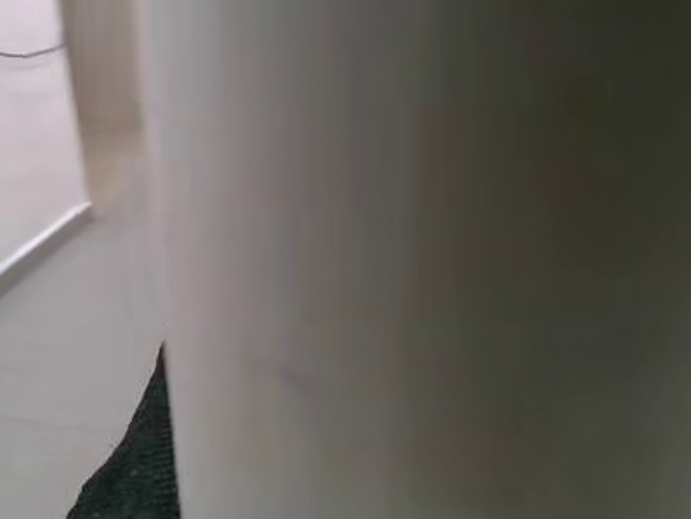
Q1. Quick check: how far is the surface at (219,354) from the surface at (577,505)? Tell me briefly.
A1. The straight-line distance between the surface at (219,354) and the surface at (577,505) is 3.1 centimetres.

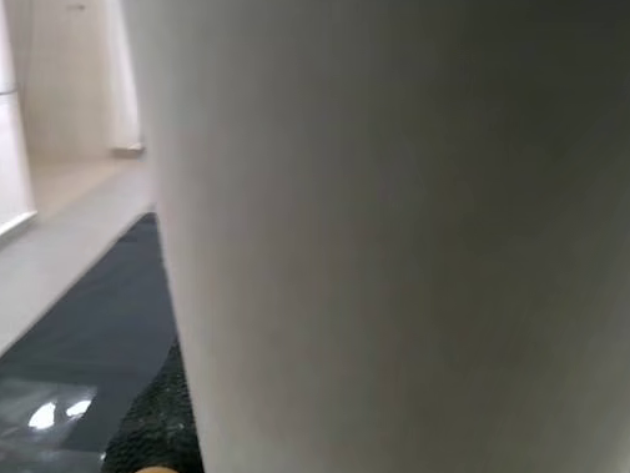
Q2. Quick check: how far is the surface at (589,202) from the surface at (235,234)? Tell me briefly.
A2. The straight-line distance between the surface at (589,202) and the surface at (235,234) is 3.1 centimetres.

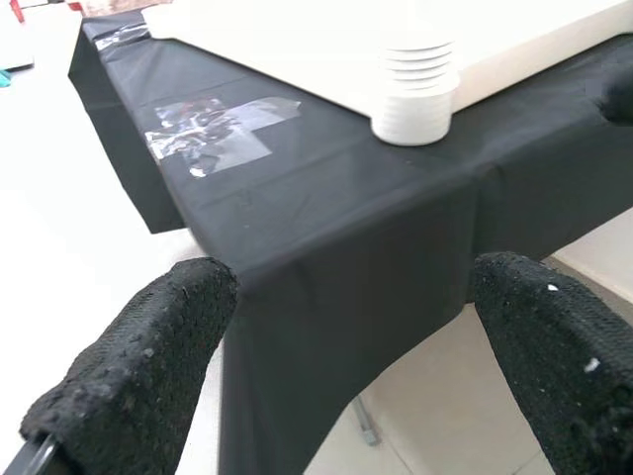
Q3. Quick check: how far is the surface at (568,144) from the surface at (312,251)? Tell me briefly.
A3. The straight-line distance between the surface at (568,144) and the surface at (312,251) is 19.0 centimetres.

